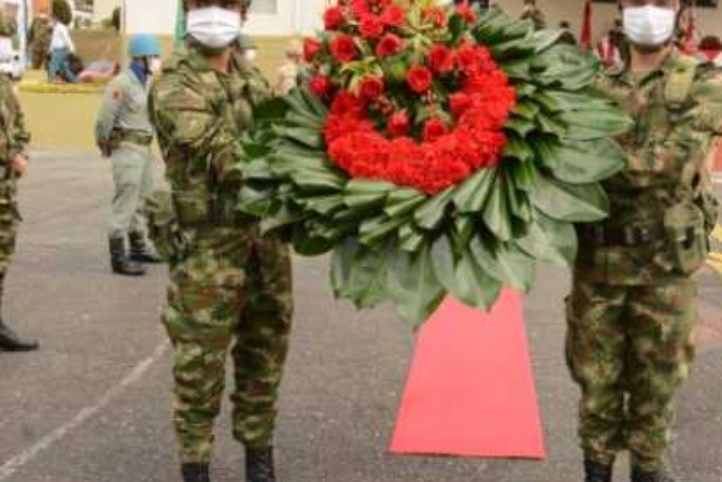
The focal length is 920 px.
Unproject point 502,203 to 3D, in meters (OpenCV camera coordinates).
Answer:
(0.47, -0.12, 3.06)

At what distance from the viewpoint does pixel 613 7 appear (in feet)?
67.6

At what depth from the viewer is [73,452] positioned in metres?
4.65

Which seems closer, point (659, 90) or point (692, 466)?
point (659, 90)

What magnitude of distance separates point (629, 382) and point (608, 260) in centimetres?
54

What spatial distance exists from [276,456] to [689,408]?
2.35m

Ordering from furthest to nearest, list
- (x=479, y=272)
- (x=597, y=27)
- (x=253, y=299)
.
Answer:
(x=597, y=27), (x=253, y=299), (x=479, y=272)

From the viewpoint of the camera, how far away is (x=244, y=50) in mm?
4155

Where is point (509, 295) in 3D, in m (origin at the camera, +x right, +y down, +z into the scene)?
(1.22, 0.45, 7.55)

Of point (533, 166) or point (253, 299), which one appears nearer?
point (533, 166)

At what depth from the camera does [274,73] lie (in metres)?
19.8

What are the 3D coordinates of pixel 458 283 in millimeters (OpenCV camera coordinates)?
(312, 136, 2943)

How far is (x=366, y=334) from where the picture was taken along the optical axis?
6.53 m

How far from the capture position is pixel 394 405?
17.1 feet

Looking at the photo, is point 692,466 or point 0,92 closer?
point 692,466

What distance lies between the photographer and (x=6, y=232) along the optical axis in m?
6.10

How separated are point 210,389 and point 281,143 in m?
1.06

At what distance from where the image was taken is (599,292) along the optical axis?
11.9 feet

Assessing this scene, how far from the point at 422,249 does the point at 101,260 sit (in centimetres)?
650

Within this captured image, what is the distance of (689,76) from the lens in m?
3.46

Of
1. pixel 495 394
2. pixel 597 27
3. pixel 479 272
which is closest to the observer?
pixel 479 272

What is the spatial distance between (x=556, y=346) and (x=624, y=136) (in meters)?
3.03

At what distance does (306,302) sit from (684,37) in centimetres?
426
